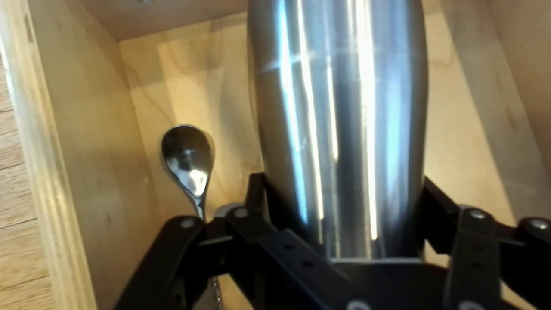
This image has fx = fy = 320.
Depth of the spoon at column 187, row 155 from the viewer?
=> approx. 17.6 centimeters
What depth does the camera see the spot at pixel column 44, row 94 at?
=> approx. 10.3 centimeters
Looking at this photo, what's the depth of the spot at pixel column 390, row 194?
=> approx. 13.2 centimeters
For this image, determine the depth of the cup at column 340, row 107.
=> approx. 12.6 centimeters
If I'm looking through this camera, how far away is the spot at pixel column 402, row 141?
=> approx. 13.1 centimeters
